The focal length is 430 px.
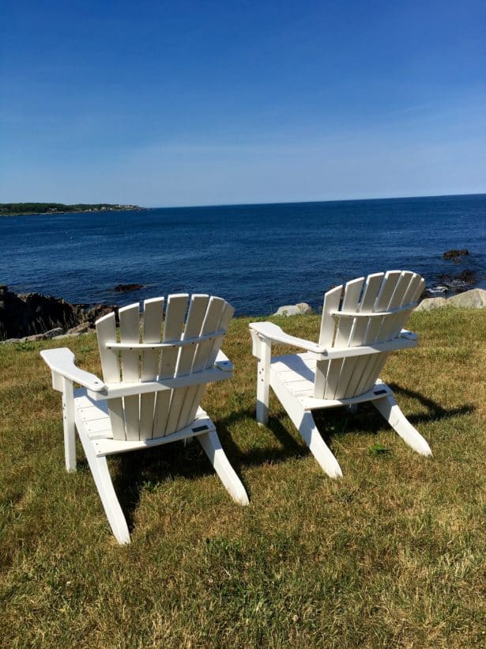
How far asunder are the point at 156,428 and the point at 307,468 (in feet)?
3.96

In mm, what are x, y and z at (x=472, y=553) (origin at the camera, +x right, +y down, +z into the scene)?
(1286, 1283, 2438)

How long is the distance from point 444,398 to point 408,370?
0.86 meters

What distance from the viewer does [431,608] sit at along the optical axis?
6.97 ft

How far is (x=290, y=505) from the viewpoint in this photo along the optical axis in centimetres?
289

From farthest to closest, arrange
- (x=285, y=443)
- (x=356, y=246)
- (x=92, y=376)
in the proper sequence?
(x=356, y=246), (x=285, y=443), (x=92, y=376)

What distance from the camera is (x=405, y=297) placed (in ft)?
11.2

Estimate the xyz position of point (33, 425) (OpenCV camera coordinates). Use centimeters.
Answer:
(-202, 97, 419)

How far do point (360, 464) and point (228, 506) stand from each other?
1.11 m

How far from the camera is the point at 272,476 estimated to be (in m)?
3.27

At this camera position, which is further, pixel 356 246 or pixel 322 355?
pixel 356 246

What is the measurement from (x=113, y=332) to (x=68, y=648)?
1.55m

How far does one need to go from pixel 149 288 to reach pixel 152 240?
3437 cm

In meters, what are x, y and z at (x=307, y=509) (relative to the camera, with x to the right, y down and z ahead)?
(0.43, 1.21, 2.86)

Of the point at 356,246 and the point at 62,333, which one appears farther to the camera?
the point at 356,246

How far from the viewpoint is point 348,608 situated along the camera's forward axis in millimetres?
2141

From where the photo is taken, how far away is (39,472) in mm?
3352

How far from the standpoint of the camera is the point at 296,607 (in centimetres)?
215

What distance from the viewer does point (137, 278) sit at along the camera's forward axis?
29.9m

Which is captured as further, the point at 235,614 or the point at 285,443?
the point at 285,443

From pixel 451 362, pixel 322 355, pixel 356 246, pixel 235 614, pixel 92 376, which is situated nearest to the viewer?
pixel 235 614

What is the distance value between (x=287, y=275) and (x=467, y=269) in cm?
1132

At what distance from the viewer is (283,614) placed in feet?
6.95
